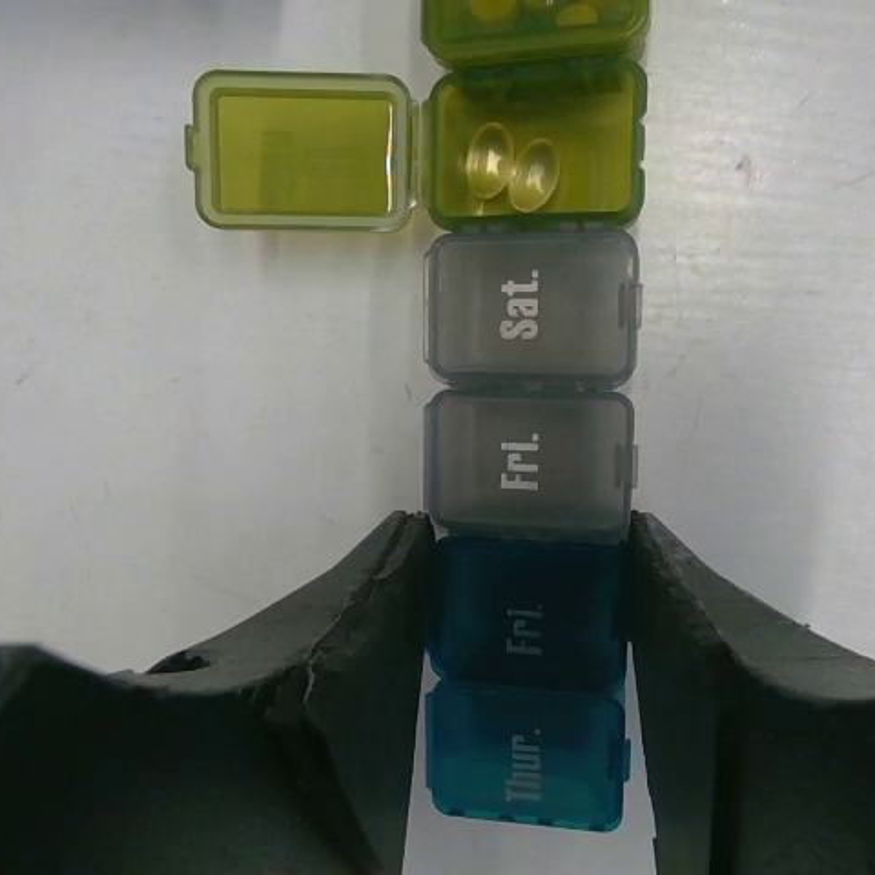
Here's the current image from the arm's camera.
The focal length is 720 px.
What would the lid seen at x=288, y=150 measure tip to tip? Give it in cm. 4.5cm
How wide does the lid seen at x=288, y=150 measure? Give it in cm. 2.8cm
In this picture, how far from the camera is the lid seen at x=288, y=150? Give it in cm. 13.4cm
